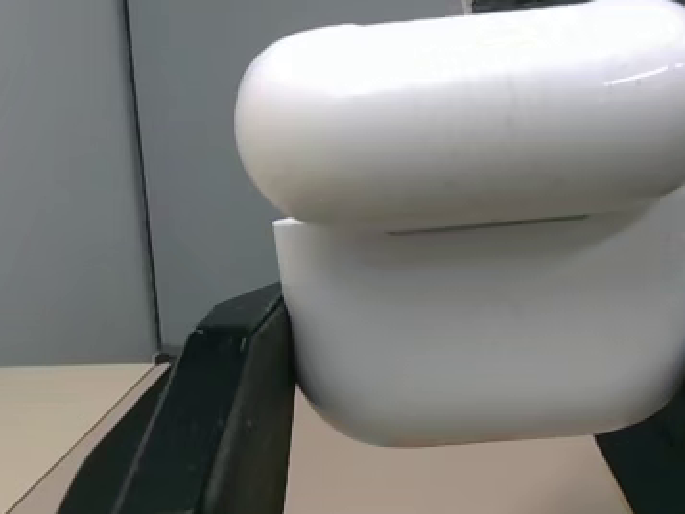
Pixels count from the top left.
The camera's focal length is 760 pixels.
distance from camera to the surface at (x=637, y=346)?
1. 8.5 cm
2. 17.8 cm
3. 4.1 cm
1. 8.5 cm
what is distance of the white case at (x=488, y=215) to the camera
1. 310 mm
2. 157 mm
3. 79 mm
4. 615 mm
3. 79 mm
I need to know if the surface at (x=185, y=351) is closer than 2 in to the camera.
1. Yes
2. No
2. No
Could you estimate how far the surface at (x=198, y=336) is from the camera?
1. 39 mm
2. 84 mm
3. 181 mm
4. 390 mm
2. 84 mm
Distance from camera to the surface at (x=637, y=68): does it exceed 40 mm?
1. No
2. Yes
2. Yes
